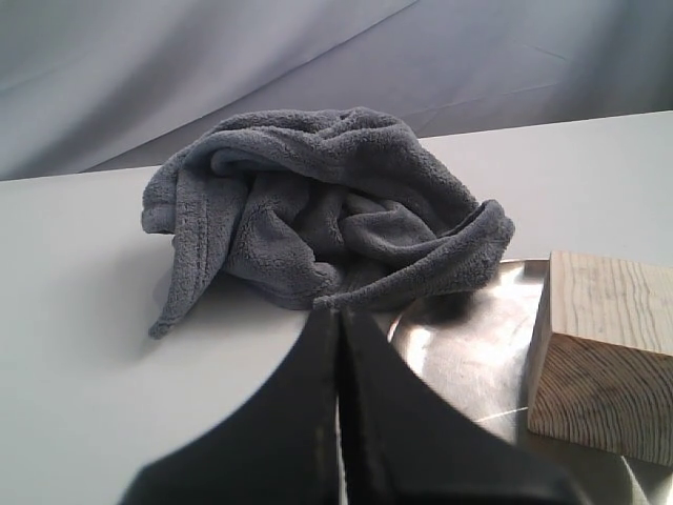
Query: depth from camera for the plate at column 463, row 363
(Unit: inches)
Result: 13.9 inches.
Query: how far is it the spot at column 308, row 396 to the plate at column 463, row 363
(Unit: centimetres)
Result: 29.7 centimetres.
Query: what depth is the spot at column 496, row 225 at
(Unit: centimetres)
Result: 40.6 centimetres.
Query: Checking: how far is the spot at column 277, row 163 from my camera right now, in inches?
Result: 16.8 inches.
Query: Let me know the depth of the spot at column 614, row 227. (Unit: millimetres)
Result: 497 millimetres.
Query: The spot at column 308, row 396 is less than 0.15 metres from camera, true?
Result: Yes.
